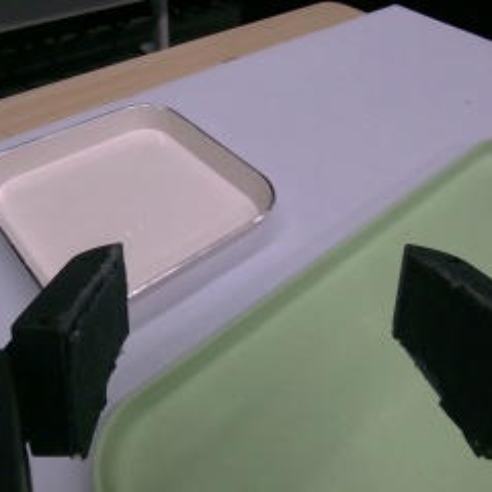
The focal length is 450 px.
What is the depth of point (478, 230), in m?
0.288
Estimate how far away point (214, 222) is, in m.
0.290
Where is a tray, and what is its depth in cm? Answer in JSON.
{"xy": [128, 179], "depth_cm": 31.3}
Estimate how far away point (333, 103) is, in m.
0.396
